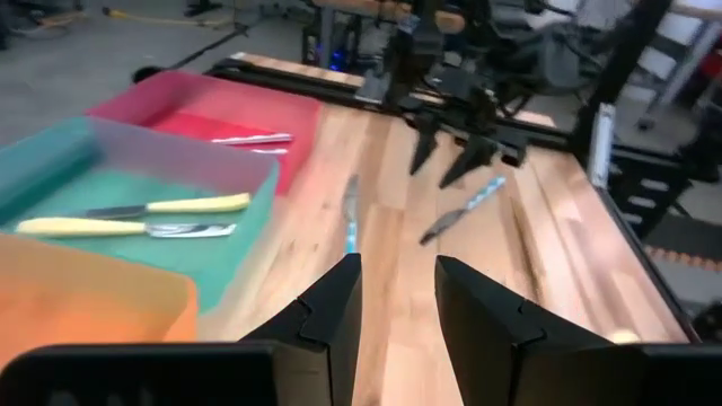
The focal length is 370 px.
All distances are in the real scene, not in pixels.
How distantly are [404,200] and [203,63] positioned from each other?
2835 millimetres

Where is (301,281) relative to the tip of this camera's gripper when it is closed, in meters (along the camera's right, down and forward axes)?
(-0.073, 0.055, 0.253)

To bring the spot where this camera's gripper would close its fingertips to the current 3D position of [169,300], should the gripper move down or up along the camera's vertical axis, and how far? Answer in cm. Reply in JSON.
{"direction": "down", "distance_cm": 5.4}

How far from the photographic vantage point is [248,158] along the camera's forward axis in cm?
41.2

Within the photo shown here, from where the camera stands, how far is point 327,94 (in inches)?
28.05

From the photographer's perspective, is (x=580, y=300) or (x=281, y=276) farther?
(x=580, y=300)

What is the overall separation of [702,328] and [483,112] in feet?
1.054

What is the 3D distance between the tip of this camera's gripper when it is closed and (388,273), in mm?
285

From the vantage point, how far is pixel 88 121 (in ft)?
1.385

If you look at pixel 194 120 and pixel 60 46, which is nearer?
pixel 194 120

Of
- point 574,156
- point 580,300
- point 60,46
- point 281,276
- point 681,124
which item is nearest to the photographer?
point 281,276

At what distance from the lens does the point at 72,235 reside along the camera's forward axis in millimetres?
356

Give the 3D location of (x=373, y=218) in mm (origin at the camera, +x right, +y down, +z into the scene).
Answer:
(12, 15, 460)

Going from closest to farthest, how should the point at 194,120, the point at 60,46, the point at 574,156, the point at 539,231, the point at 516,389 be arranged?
the point at 516,389 → the point at 539,231 → the point at 194,120 → the point at 574,156 → the point at 60,46

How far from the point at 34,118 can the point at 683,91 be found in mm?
5015

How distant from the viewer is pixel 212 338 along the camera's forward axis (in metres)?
0.300

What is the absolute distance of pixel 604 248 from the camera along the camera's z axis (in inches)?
19.03

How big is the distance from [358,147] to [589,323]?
0.394 metres

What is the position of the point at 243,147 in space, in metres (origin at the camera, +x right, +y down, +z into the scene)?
(-0.180, -0.088, 0.541)

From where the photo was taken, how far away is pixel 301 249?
1.303 feet

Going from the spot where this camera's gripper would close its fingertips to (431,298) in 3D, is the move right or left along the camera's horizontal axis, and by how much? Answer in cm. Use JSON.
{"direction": "right", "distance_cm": 5.8}

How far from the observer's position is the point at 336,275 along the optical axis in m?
0.089

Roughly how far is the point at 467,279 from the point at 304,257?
31.7cm

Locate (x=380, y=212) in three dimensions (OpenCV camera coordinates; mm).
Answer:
(20, 8, 471)

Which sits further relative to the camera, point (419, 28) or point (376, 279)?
point (419, 28)

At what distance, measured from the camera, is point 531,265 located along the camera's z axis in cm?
43.5

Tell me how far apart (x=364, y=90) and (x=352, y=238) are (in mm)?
416
